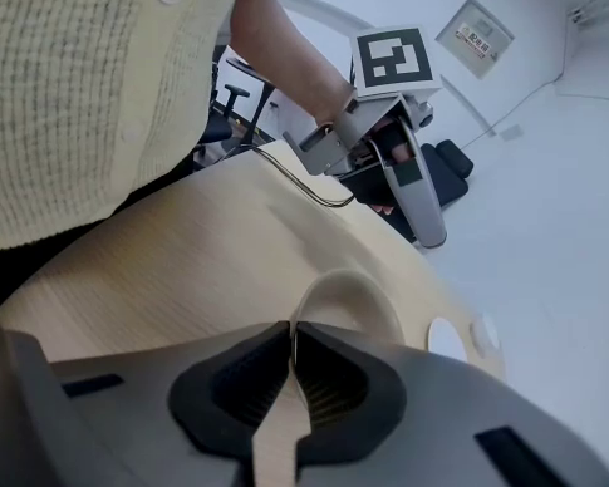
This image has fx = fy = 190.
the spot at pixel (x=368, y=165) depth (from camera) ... 18 centimetres
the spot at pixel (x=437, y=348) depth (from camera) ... 26 centimetres
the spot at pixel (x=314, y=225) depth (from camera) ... 27 centimetres
